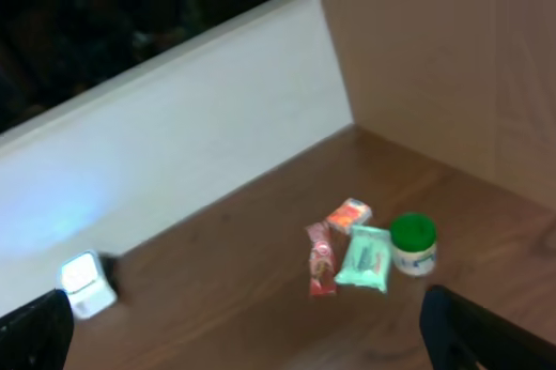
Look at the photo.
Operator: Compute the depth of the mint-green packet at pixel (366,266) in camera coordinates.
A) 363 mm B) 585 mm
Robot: B
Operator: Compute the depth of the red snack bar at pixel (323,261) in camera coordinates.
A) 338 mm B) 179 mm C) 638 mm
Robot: C
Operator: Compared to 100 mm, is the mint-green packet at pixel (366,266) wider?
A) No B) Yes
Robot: A
